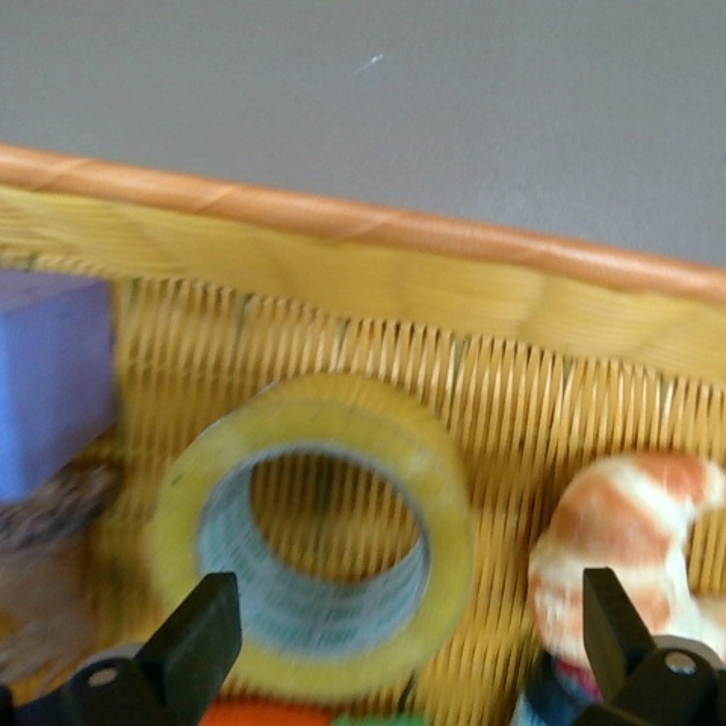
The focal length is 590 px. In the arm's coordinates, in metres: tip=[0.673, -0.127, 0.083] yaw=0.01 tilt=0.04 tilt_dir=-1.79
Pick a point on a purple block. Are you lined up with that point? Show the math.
Purple block: at (24, 378)
Spot straight below the gripper: (419, 526)
Gap right in the image ≈ -0.120 m
Gap up in the image ≈ 0.054 m
Image right, in the arm's axes = (cos(yaw), sin(yaw)) = (cos(0.01), sin(0.01)) = (1.000, 0.010)
Image up, in the arm's axes = (-sin(yaw), cos(yaw)) = (-0.010, 1.000)
Move = gap right × image right + gap up × image up = -0.120 × (1.000, 0.010) + 0.054 × (-0.010, 1.000) = (-0.121, 0.053) m
Goal = tip + move = (0.673, -0.127) + (-0.121, 0.053) = (0.552, -0.074) m
Distance to move = √((-0.121)² + 0.053²) = 0.132 m
Lined up (within 0.02 m)? 0.132 ≥ 0.02, so no
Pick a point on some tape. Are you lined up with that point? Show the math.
Tape: at (445, 499)
Spot straight below the gripper: (419, 526)
Gap right in the image ≈ 0.008 m
Gap up in the image ≈ 0.010 m
Image right, in the arm's axes = (cos(yaw), sin(yaw)) = (cos(0.01), sin(0.01)) = (1.000, 0.010)
Image up, in the arm's axes = (-sin(yaw), cos(yaw)) = (-0.010, 1.000)
Move = gap right × image right + gap up × image up = 0.008 × (1.000, 0.010) + 0.010 × (-0.010, 1.000) = (0.008, 0.010) m
Goal = tip + move = (0.673, -0.127) + (0.008, 0.010) = (0.681, -0.117) m
Distance to move = √(0.008² + 0.010²) = 0.013 m
Lined up (within 0.02 m)? 0.013 < 0.02, so yes
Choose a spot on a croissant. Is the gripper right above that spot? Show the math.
Croissant: at (629, 522)
Spot straight below the gripper: (419, 526)
Gap right in the image ≈ 0.073 m
Gap up in the image ≈ -0.002 m
Image right, in the arm's axes = (cos(yaw), sin(yaw)) = (cos(0.01), sin(0.01)) = (1.000, 0.010)
Image up, in the arm's axes = (-sin(yaw), cos(yaw)) = (-0.010, 1.000)
Move = gap right × image right + gap up × image up = 0.073 × (1.000, 0.010) + (-0.002) × (-0.010, 1.000) = (0.073, -0.001) m
Goal = tip + move = (0.673, -0.127) + (0.073, -0.001) = (0.746, -0.128) m
Distance to move = √(0.073² + (-0.001)²) = 0.073 m
Lined up (within 0.02 m)? 0.073 ≥ 0.02, so no
